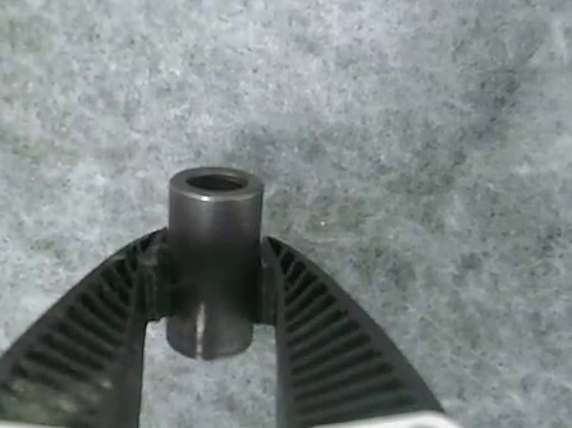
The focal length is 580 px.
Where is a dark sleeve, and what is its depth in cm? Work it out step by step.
Pixel: (214, 259)
Edges: (212, 359), (215, 168)
Size in the image = √((215 − 212)² + (359 − 168)²) = 191 px
True size ≈ 4.0 cm
Depth = focal length × true size ÷ size in the image = 580 × 4.0 ÷ 191 = 12.1 cm
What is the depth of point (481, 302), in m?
0.145
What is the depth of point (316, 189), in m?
0.144
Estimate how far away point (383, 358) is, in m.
0.090
